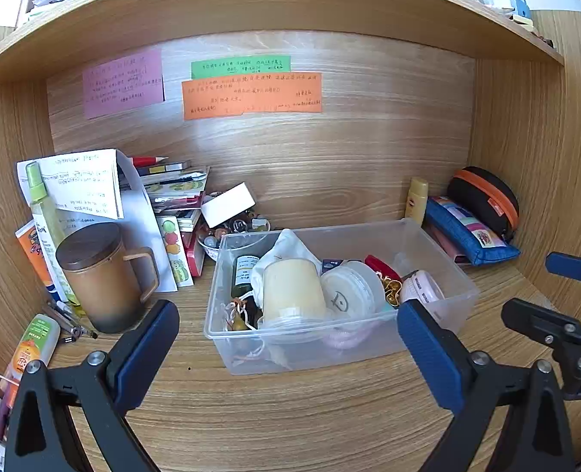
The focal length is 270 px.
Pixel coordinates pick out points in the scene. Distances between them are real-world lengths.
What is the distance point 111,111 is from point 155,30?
0.519 feet

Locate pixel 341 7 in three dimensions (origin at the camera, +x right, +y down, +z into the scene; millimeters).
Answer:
(58, -254, 209)

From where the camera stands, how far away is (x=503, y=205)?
317 millimetres

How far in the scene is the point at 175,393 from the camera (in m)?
0.208

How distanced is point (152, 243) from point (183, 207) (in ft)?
0.203

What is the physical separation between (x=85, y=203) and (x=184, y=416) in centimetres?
23.6

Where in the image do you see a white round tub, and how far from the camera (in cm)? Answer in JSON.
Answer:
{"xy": [349, 292], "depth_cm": 23.0}

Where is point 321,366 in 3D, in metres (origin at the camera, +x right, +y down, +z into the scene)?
(0.031, 0.129, 0.239)

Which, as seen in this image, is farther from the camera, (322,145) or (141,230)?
(322,145)

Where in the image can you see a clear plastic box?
(452, 271)

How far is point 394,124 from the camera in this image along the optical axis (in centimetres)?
39.8

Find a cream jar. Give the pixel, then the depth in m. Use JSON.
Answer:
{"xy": [290, 291], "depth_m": 0.222}

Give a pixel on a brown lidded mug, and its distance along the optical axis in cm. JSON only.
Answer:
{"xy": [102, 275], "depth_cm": 22.7}

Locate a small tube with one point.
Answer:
(30, 344)

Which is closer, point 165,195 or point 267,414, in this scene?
point 267,414

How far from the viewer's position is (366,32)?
0.983ft

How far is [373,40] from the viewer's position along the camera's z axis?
1.046 ft

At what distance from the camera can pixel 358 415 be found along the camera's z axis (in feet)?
0.625

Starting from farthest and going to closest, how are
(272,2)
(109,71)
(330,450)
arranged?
(109,71), (272,2), (330,450)

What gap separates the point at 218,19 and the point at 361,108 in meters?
0.256

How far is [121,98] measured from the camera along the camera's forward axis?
0.303 meters

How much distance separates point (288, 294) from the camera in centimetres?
22.0

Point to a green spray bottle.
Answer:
[46, 215]
